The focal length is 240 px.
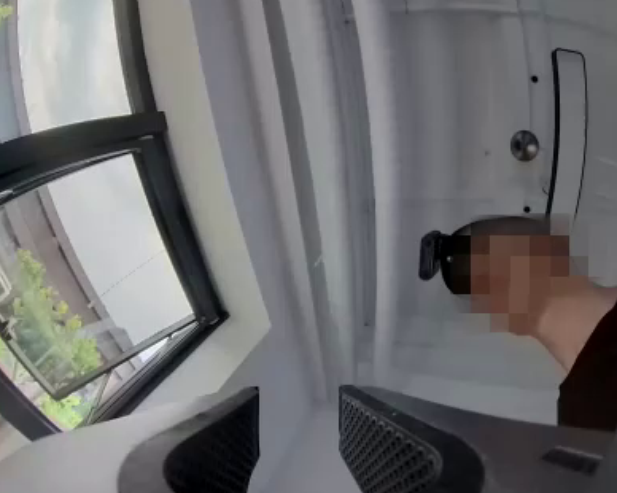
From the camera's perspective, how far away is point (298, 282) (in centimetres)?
110.0

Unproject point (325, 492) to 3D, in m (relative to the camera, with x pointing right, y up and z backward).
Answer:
(0.118, -1.479, -1.019)

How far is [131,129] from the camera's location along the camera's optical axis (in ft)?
2.13

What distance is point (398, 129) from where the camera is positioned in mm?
717

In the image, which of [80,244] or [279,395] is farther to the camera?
[279,395]

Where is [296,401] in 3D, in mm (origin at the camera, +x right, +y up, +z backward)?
(-69, -967, -1312)

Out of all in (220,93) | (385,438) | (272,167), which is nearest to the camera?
(385,438)

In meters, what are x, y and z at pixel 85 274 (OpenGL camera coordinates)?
(-0.855, -0.085, -0.708)

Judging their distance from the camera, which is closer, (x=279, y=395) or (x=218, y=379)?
(x=218, y=379)

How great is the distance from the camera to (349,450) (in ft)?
0.29

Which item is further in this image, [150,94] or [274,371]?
[274,371]

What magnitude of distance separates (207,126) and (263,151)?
240mm

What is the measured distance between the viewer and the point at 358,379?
1.33 metres

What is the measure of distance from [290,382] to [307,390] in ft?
1.10

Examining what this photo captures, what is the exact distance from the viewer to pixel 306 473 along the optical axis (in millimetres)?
1140

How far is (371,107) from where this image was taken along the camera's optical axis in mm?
697

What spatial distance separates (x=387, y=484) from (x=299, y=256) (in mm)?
973

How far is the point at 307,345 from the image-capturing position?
129.1cm

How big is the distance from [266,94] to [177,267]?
29.62 inches

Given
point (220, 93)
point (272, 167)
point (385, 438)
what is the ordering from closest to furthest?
point (385, 438), point (220, 93), point (272, 167)

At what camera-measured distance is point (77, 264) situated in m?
0.68

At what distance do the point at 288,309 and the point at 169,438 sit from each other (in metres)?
1.11

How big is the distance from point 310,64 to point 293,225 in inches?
22.98
